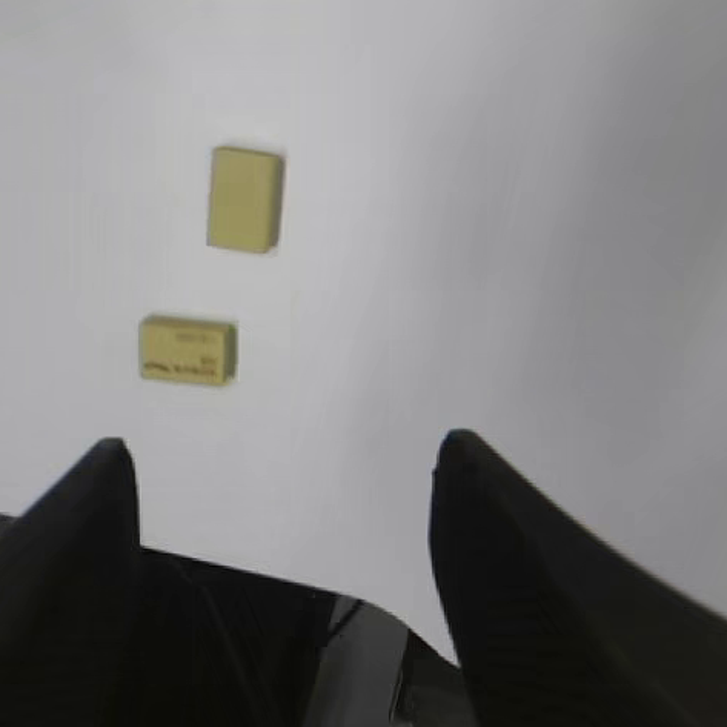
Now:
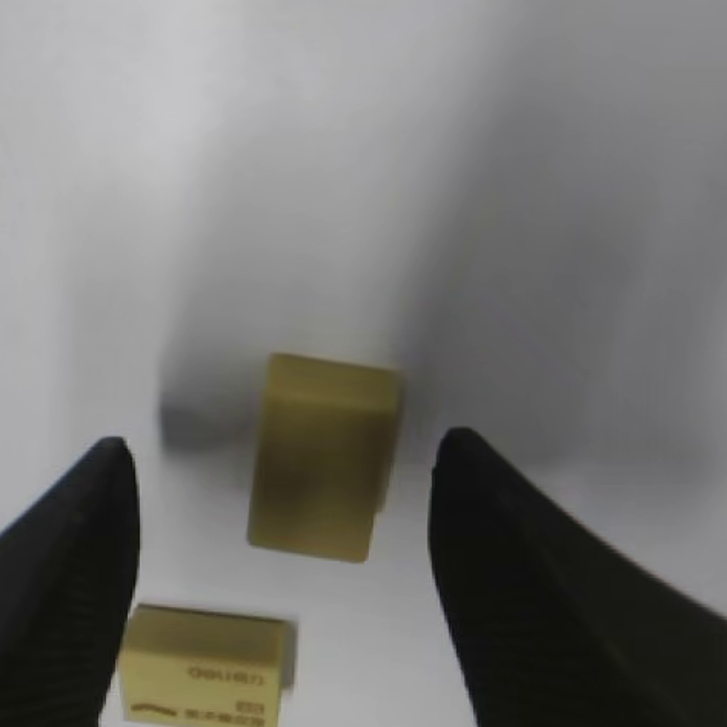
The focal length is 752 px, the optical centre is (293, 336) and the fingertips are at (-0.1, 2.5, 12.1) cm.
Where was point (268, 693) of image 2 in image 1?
[218, 350]
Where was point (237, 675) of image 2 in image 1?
[201, 337]
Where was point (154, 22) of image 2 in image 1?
out of view
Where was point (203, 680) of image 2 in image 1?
[183, 342]
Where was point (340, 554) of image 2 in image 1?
[255, 249]
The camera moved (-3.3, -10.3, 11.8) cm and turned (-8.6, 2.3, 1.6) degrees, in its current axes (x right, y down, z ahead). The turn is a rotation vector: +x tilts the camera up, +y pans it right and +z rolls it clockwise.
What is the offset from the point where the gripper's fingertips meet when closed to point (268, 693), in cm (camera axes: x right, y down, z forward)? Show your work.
Match in image 1: (218, 350)
Lens distortion: small
With the camera's turn undone = (218, 350) rotated by (8.6, -2.3, -1.6) degrees = (185, 239)
Shift in y = 239 − 693 = -454 px
Pixels from centre = 239 − 336 = -97 px
Depth = (focal length × move down − pixels from centre × move ahead) ÷ shift = (752 × (-10.3) − (-97) × 11.8) ÷ (-454) = (-7745.6 − (-1144.6)) ÷ (-454) = -6601 ÷ (-454) = 14.5 cm
Right of the camera = (x − centre x) × depth ÷ focal length = (268 − 293) × 14.5 ÷ 752 = -0.5 cm
Down from the camera = (y − centre y) × depth ÷ focal length = (693 − 336) × 14.5 ÷ 752 = 6.9 cm
Offset = (right, down, depth) − fingertips = (-0.5, 6.9, 14.5) − (-0.1, 2.5, 12.1) = (-0.4, 4.4, 2.4) cm
If I closed now, would that point be between the fingertips? no
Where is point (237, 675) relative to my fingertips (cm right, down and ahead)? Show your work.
Match in image 1: (201, 337)
Lens distortion: small
With the camera's turn undone = (201, 337) rotated by (8.6, -2.3, -1.6) degrees = (167, 226)
Shift in y = 226 − 675 = -449 px
Pixels from centre = 226 − 336 = -110 px
Depth = (focal length × move down − pixels from centre × move ahead) ÷ shift = (752 × (-10.3) − (-110) × 11.8) ÷ (-449) = (-7745.6 − (-1298)) ÷ (-449) = -6447.6 ÷ (-449) = 14.4 cm
Right of the camera = (x − centre x) × depth ÷ focal length = (237 − 293) × 14.4 ÷ 752 = -1.1 cm
Down from the camera = (y − centre y) × depth ÷ focal length = (675 − 336) × 14.4 ÷ 752 = 6.5 cm
Offset = (right, down, depth) − fingertips = (-1.1, 6.5, 14.4) − (-0.1, 2.5, 12.1) = (-1.0, 4.0, 2.3) cm
If I closed now, would that point be between the fingertips? no
